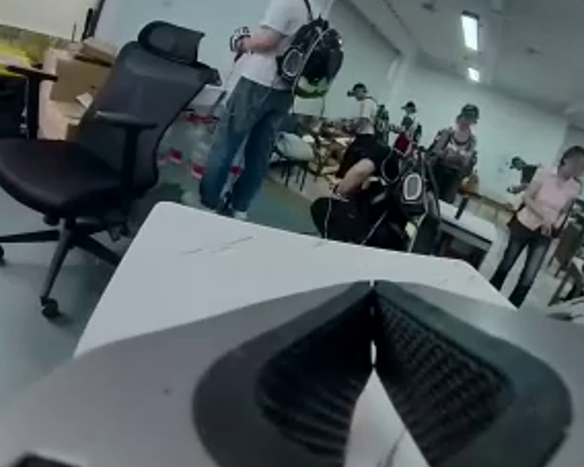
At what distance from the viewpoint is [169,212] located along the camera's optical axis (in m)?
0.531

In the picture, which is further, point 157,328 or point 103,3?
point 103,3

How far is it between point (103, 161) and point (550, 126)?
523.3cm

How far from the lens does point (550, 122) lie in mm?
3390

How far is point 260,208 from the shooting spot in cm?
268.3

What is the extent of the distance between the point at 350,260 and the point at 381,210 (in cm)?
111.4

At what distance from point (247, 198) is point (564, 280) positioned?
241.1 cm

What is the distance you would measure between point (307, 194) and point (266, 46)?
7.322ft

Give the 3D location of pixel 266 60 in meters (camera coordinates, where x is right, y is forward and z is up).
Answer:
(-0.172, 1.483, 0.889)

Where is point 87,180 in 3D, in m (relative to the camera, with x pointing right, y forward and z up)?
(-0.722, 1.046, 0.143)

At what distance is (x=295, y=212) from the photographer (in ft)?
9.341

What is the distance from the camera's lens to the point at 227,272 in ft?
1.504

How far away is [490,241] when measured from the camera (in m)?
1.802

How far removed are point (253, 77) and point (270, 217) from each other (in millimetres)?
1264

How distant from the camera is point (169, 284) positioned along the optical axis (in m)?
0.400

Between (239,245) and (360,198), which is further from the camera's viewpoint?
(360,198)

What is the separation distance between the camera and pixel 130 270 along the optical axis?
1.294ft

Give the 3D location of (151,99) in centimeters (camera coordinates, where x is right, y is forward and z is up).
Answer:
(-63.5, 125.6, 53.4)

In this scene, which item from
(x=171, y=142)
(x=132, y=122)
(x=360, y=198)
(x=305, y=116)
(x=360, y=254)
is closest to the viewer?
(x=360, y=254)

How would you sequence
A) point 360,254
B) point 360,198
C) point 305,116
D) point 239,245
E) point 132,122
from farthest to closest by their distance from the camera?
point 305,116 > point 360,198 > point 132,122 > point 360,254 > point 239,245

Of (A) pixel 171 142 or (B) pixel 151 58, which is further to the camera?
(A) pixel 171 142

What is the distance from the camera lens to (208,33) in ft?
7.360

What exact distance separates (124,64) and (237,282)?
4.515ft
